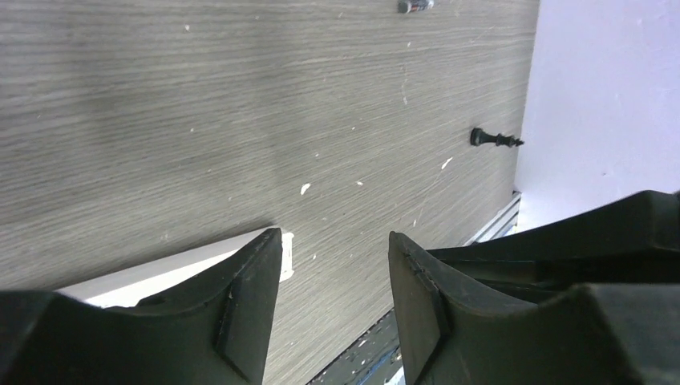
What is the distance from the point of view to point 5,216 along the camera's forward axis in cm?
14.5

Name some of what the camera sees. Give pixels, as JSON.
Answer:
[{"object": "remote", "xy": [283, 258]}]

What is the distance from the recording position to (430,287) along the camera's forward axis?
84 millimetres

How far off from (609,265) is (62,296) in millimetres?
166

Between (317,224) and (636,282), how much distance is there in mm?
205

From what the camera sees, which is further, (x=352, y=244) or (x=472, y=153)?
(x=472, y=153)

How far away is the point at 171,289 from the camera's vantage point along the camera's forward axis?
8.3cm

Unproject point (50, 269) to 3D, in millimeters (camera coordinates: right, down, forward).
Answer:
(-136, 36, 160)

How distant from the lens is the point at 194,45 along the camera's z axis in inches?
7.27

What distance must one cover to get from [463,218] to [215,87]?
16.67 inches

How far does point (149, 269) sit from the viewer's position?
0.598 feet

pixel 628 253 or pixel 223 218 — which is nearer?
pixel 628 253

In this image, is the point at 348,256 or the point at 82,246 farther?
the point at 348,256

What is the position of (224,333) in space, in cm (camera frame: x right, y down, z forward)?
(-2.5, 3.0, 7.4)

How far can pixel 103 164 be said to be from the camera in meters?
0.17

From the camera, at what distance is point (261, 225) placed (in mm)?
246

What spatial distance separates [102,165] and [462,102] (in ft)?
1.27

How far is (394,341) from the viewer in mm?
432
